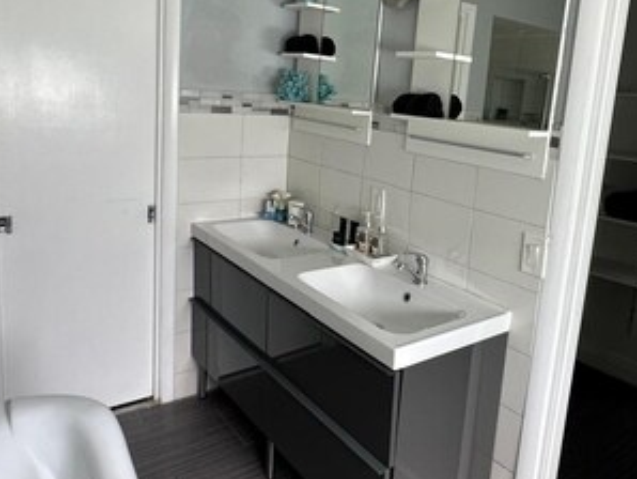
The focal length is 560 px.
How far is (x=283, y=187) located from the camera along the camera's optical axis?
9.30 feet

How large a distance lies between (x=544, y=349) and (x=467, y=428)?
35cm

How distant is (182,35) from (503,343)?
1.77 meters

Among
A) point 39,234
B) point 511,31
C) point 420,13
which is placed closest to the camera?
point 511,31

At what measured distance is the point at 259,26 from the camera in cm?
254

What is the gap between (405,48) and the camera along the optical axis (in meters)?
2.10

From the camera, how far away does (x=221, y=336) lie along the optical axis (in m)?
2.50

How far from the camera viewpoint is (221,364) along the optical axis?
2.54 meters

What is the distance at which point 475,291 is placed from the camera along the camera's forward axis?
1857 millimetres

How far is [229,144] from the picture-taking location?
2.62 metres

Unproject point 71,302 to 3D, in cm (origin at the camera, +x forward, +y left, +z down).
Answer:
(249, 100, 24)

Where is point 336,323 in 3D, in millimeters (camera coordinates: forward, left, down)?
(1724, -69, 243)

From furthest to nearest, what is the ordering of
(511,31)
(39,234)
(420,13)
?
(39,234)
(420,13)
(511,31)

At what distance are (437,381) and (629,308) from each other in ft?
6.09

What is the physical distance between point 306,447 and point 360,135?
3.82ft

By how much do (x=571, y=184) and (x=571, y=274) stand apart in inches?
10.6

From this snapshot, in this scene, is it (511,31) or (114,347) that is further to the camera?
(114,347)

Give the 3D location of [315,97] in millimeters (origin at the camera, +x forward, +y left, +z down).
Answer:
(2551, -2, -667)

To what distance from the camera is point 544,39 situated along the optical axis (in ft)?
5.09

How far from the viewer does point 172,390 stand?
2.81 metres

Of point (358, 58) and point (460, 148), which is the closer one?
point (460, 148)

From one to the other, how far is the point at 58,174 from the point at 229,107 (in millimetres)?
745

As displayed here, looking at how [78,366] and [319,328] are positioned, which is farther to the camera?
[78,366]
